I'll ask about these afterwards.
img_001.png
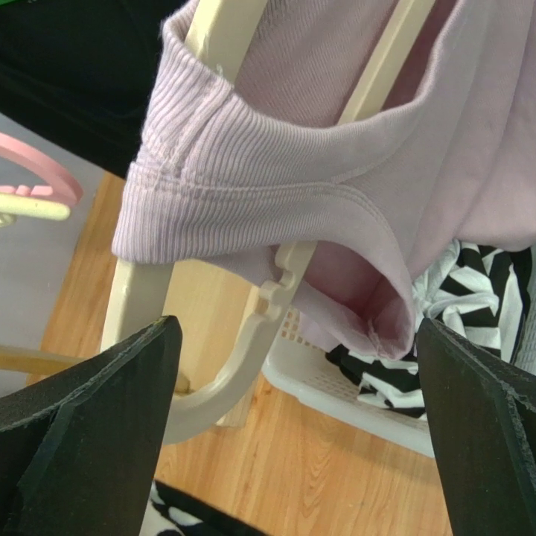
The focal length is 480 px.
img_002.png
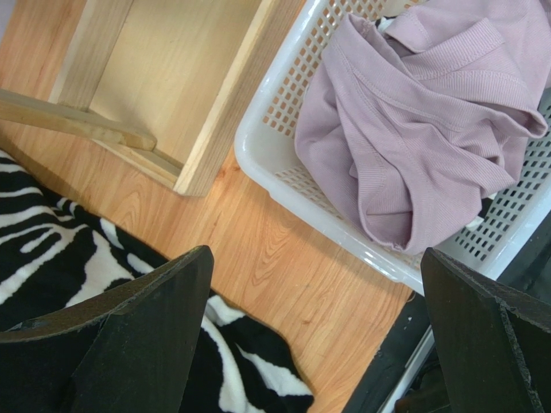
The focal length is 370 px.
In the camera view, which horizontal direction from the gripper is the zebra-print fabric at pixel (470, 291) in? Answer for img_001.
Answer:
right
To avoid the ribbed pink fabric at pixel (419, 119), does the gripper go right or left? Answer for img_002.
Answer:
left
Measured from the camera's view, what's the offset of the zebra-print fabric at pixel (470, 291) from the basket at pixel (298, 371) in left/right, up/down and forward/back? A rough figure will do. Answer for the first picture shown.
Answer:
16 cm to the right, 9 cm up, 5 cm back
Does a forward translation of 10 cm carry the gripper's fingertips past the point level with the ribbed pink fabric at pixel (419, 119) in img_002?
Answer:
no
